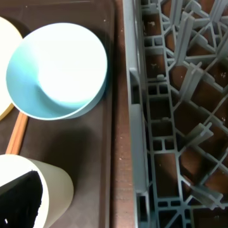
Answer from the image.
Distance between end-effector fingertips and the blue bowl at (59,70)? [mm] 233 millimetres.
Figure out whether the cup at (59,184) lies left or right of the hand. Left.
